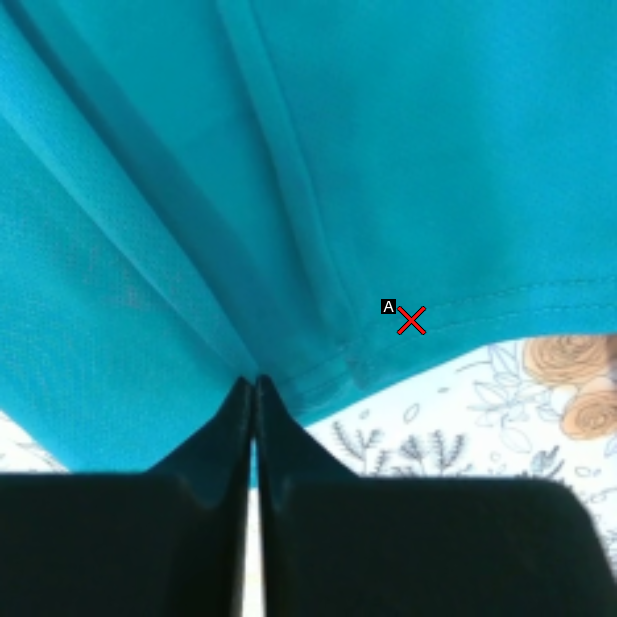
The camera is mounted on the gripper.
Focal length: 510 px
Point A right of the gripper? Yes
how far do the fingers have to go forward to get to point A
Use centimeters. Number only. 1.4
